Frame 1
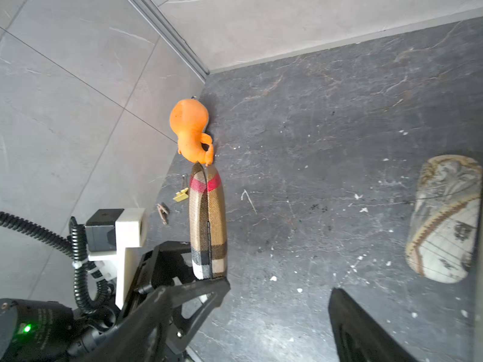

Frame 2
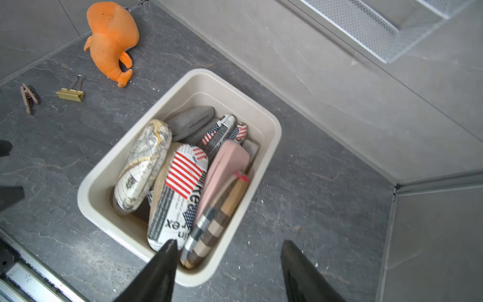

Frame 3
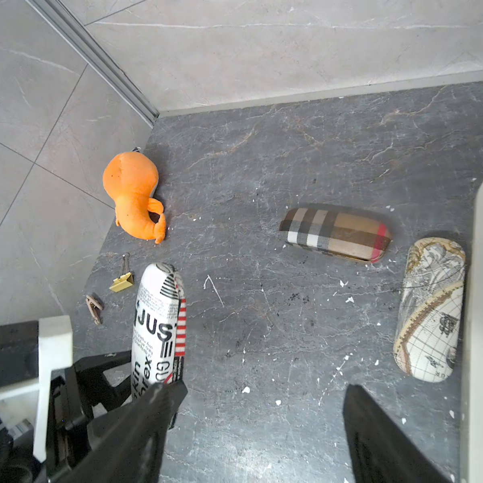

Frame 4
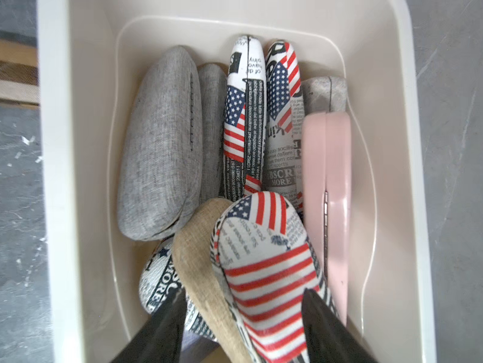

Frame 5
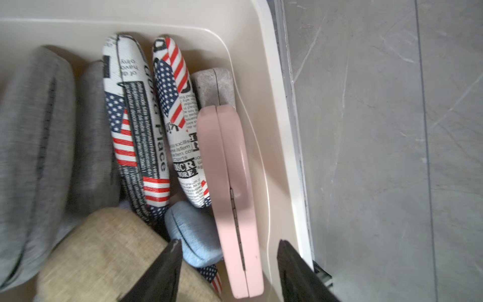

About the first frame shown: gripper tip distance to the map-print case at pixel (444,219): 29.0 centimeters
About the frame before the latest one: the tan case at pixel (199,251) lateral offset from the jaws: 2.9 centimeters to the left
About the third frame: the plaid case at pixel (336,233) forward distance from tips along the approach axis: 28.9 centimeters
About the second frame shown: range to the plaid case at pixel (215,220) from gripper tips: 17.0 centimeters
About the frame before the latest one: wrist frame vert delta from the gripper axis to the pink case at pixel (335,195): 2.3 centimeters up
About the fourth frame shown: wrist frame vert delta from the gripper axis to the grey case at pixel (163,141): 5.4 centimeters up
